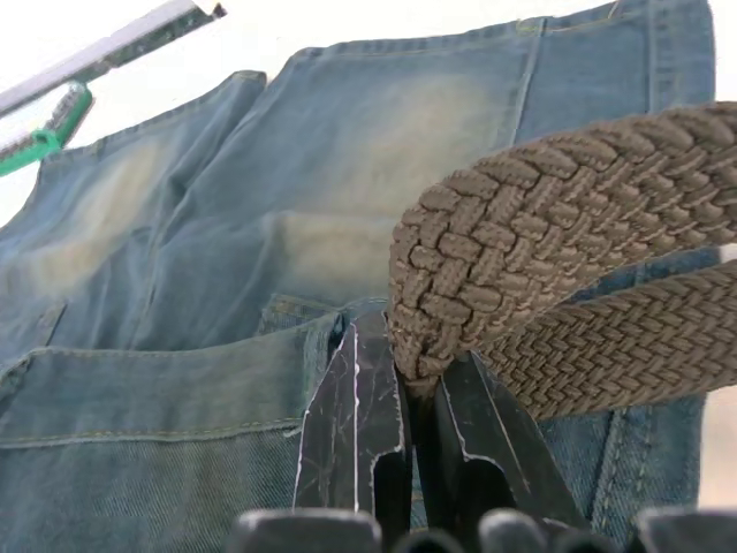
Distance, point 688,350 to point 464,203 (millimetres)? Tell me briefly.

Around 92mm, point to point.

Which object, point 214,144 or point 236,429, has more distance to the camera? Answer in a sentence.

It's point 214,144.

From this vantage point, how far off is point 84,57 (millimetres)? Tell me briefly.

Roughly 719mm from the viewpoint.

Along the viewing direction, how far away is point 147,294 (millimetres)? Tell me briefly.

Depth: 262mm.

